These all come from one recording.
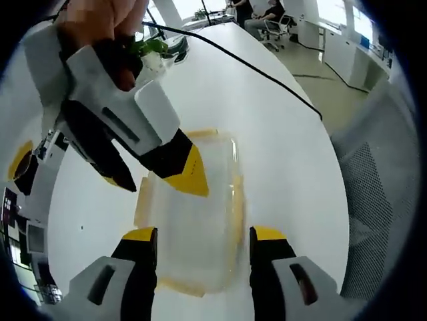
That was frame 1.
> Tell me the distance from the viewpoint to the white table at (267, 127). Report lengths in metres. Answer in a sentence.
The white table at (267, 127) appears at a camera distance of 0.235 metres.
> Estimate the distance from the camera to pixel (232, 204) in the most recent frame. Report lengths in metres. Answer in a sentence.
In camera coordinates, pixel (232, 204) in the most recent frame has a depth of 0.192 metres.
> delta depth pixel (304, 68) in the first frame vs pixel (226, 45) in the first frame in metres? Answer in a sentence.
From the viewpoint, pixel (304, 68) in the first frame is farther than pixel (226, 45) in the first frame by approximately 0.956 metres.
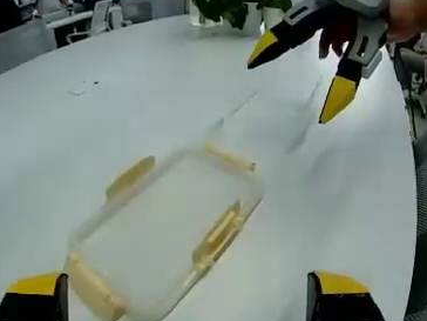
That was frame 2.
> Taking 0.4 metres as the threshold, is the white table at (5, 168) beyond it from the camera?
No.
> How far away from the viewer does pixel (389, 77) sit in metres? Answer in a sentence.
The image puts pixel (389, 77) at a depth of 0.584 metres.
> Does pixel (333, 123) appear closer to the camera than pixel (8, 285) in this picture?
No.
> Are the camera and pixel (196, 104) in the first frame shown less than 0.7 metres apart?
Yes.
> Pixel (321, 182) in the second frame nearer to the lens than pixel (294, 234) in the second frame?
No.
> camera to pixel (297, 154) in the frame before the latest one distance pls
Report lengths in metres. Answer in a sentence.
By my estimate, pixel (297, 154) in the frame before the latest one is 0.197 metres from the camera.
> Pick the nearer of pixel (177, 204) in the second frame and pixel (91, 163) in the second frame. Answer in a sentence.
When pixel (177, 204) in the second frame and pixel (91, 163) in the second frame are compared by distance to the camera, the closer is pixel (177, 204) in the second frame.
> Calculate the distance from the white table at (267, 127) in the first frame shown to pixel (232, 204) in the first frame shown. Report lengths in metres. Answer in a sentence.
As the crow flies, the white table at (267, 127) in the first frame shown to pixel (232, 204) in the first frame shown is 0.147 metres.
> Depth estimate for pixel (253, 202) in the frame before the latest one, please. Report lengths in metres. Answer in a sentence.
The distance between the camera and pixel (253, 202) in the frame before the latest one comes out to 0.185 metres.
